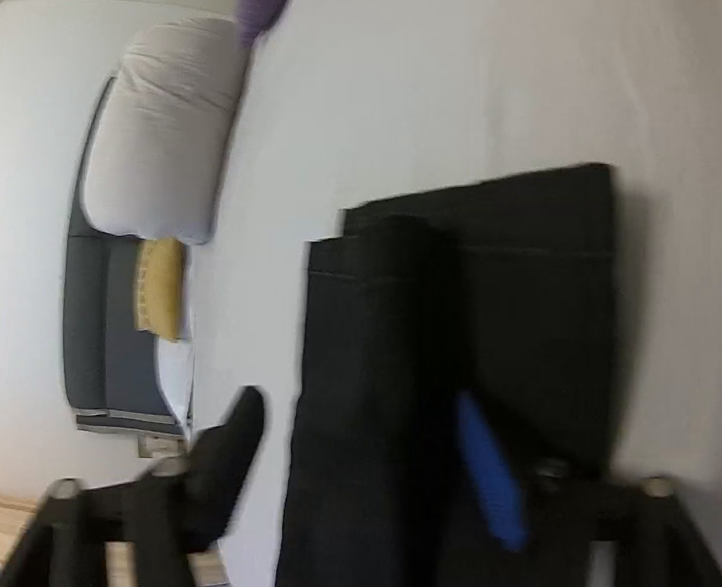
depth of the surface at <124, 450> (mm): 1729
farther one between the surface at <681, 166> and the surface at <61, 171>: surface at <61, 171>
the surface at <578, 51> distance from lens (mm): 110
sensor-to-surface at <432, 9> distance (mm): 192
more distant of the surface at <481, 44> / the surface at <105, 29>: surface at <105, 29>
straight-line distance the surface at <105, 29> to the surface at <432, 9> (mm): 2252
